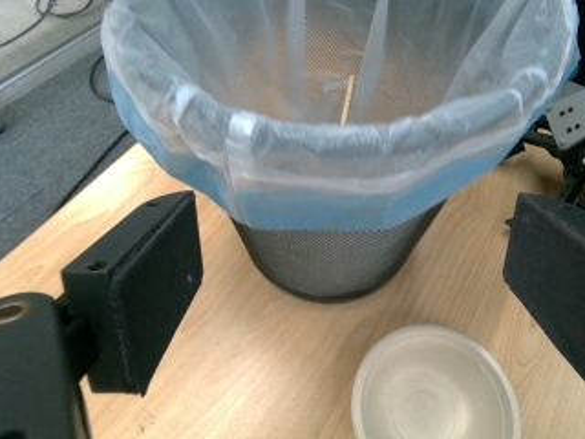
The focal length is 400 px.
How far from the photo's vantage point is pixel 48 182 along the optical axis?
1294mm

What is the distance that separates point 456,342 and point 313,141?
259 mm

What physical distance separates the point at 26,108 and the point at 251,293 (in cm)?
145.0

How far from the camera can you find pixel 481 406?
32.4 centimetres

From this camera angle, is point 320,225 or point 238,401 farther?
point 238,401

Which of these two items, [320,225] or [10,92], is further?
[10,92]

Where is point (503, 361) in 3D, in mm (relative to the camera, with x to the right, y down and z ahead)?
(201, 135, 358)

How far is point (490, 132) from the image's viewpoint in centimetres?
16.4

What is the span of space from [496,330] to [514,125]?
0.904 ft

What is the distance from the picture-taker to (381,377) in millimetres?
341

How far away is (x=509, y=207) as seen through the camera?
442 mm

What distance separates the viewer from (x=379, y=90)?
376 millimetres

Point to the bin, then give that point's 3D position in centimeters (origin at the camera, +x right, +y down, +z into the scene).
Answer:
[335,138], at (1.7, -3.1, 15.3)

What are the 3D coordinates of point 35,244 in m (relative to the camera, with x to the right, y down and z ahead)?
(-0.277, 0.027, 0.455)

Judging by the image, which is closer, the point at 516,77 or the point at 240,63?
the point at 516,77

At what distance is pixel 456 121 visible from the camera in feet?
0.506

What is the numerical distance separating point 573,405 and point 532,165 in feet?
0.905

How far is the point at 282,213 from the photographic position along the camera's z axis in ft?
0.598
